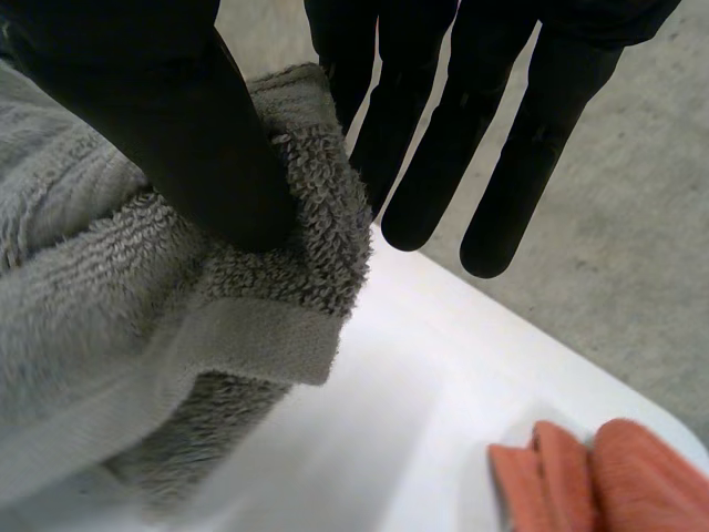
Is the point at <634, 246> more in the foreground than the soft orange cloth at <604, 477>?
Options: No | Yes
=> No
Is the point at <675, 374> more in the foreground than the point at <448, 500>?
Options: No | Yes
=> No
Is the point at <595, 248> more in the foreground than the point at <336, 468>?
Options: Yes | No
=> No
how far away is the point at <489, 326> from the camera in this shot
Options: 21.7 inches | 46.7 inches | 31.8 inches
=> 21.7 inches
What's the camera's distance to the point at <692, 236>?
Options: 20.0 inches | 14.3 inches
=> 20.0 inches
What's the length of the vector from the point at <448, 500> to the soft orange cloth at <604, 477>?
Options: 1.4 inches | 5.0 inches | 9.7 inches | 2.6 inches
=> 5.0 inches
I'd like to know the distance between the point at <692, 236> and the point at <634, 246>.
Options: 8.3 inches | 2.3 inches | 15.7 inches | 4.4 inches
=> 2.3 inches
